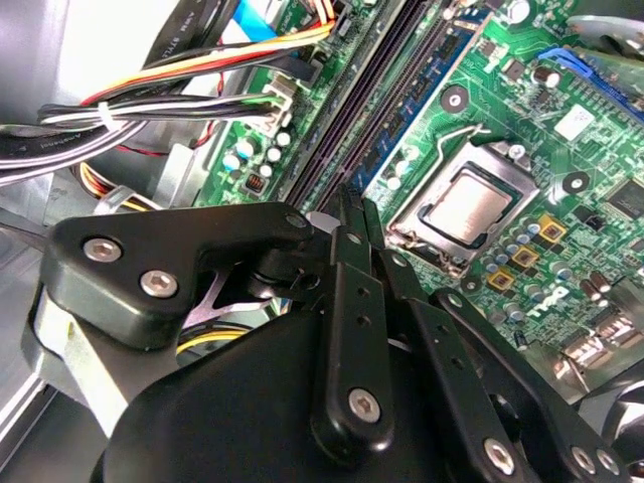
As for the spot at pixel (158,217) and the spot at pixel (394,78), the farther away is the spot at pixel (394,78).
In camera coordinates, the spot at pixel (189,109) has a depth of 133 millimeters.
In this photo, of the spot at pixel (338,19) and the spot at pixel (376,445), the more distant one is the spot at pixel (338,19).
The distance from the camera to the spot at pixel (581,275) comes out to 219 millimeters.
